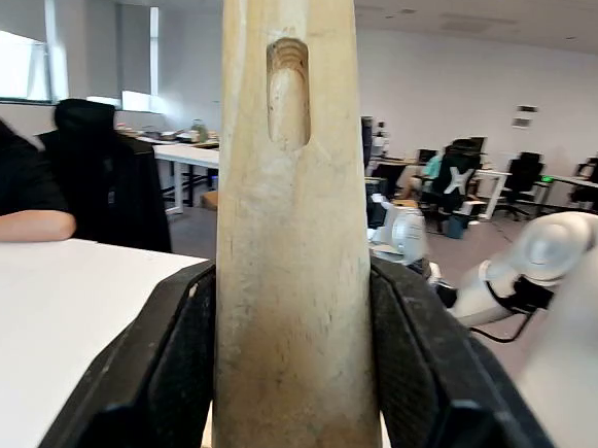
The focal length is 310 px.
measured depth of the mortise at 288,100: 8.6 cm
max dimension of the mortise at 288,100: 3.0 cm
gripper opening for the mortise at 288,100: 1.1 cm
